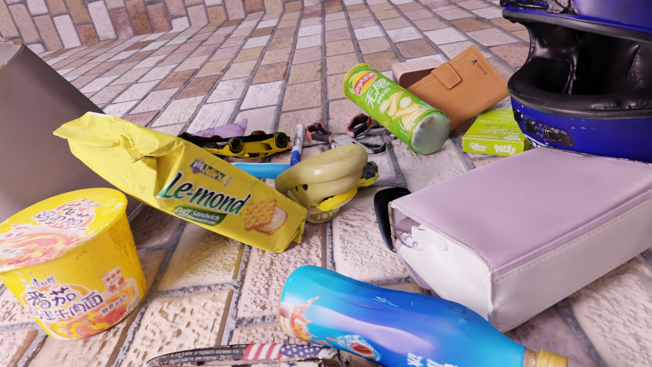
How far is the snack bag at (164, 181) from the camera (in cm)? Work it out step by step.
Edges: (62, 125), (303, 234)
True size across the view ≈ 28.3 cm
Size in pixels = √((303 − 62)² + (234 − 125)²) = 265 px
Focal length ≈ 470 px
Depth = focal length × true size / size in pixels = 470 × 28.3 / 265 = 50.2 cm
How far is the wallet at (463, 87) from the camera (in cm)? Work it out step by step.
Edges: (406, 88), (508, 94)
True size across the view ≈ 16.2 cm
Size in pixels = √((508 − 406)² + (94 − 88)²) = 102 px
Depth = focal length × true size / size in pixels = 470 × 16.2 / 102 = 74.6 cm
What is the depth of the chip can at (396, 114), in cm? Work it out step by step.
Edges: (347, 71), (443, 143)
True size across the view ≈ 19.2 cm
Size in pixels = √((443 − 347)² + (143 − 71)²) = 120 px
Depth = focal length × true size / size in pixels = 470 × 19.2 / 120 = 75.2 cm
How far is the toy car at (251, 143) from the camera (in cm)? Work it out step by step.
Edges: (203, 148), (290, 137)
True size across the view ≈ 13.9 cm
Size in pixels = √((290 − 203)² + (148 − 137)²) = 88 px
Depth = focal length × true size / size in pixels = 470 × 13.9 / 88 = 74.2 cm
